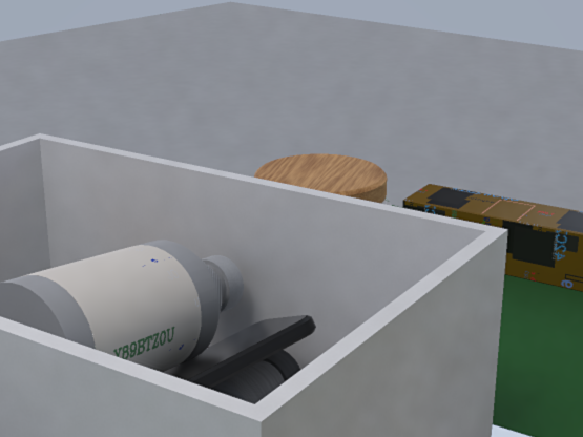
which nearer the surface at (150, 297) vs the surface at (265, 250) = surface at (150, 297)
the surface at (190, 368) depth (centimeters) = 49.4
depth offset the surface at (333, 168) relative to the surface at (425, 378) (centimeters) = 18.2
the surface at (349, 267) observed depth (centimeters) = 53.1
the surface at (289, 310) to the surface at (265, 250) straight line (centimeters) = 3.5
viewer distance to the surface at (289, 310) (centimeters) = 56.0
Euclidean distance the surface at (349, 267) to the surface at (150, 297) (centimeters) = 11.2
